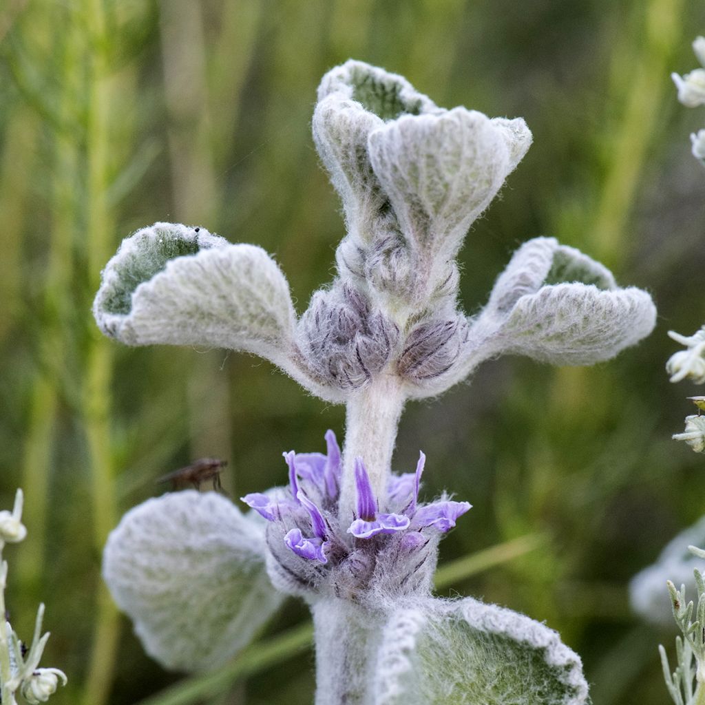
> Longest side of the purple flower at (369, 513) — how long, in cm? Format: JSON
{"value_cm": 1.8}
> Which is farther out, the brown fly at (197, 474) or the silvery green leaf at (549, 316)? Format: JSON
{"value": "brown fly"}
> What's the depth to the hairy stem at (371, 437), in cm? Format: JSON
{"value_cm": 12.4}
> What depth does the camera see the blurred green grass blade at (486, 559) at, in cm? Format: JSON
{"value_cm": 16.5}
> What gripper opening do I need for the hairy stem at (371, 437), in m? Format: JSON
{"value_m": 0.004}
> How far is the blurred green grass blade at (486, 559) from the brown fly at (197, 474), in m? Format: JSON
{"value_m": 0.037}
